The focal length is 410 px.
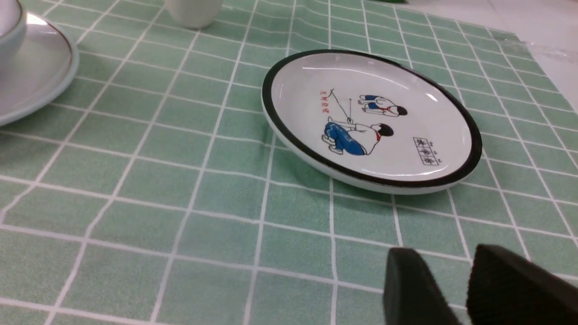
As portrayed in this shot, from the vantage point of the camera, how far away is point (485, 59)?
1.687 feet

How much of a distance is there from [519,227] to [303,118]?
0.618 feet

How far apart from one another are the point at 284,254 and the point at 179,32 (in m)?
0.281

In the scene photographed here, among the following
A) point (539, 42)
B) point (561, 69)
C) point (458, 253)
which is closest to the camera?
point (458, 253)

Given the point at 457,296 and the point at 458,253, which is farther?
the point at 458,253

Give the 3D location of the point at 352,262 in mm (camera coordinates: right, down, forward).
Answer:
(35, 59, 258)

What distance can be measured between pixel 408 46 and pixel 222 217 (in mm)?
352

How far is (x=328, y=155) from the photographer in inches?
12.58

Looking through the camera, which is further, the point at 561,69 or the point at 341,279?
the point at 561,69

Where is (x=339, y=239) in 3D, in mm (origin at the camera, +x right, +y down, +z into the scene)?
(28, 45, 270)

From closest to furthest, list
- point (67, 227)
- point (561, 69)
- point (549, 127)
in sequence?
1. point (67, 227)
2. point (549, 127)
3. point (561, 69)

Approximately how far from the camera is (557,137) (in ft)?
1.352

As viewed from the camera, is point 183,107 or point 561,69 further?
point 561,69

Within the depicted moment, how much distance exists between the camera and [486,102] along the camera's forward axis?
0.437m

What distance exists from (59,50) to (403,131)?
11.61 inches

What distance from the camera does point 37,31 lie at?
1.130 feet

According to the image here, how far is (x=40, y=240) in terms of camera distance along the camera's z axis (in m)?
0.228

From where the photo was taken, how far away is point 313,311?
22.9cm

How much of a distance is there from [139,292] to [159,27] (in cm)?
29.8

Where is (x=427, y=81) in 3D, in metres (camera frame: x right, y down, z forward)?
(0.128, -0.086, 0.402)

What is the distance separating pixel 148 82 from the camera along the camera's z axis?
351mm

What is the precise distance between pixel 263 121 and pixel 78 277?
0.598 feet

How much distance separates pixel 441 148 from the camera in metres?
0.348
